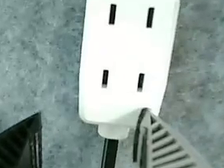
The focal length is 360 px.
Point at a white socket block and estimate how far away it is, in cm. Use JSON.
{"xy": [129, 54], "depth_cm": 11.9}
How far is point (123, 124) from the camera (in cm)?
12.6
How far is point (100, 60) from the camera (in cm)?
12.2
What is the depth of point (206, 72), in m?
0.139
